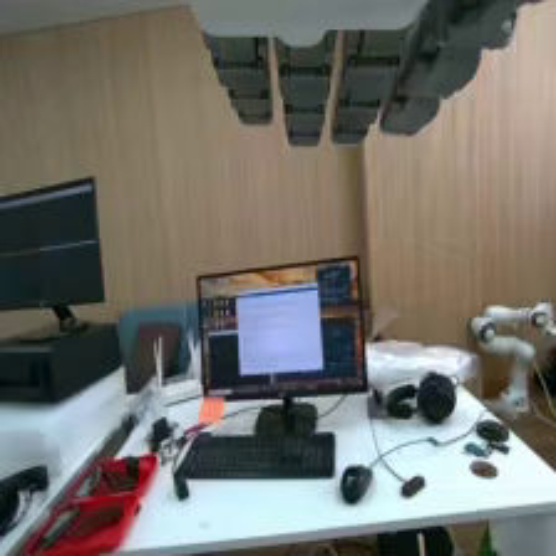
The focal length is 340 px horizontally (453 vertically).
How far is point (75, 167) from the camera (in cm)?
260.1
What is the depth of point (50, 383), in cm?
104.0
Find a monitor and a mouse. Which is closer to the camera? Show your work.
Monitor: pixel (284, 333), depth ≈ 109.0 cm
Mouse: pixel (356, 480), depth ≈ 79.7 cm
Comparison: 79.7 < 109.0
Closer: mouse
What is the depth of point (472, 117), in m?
2.481
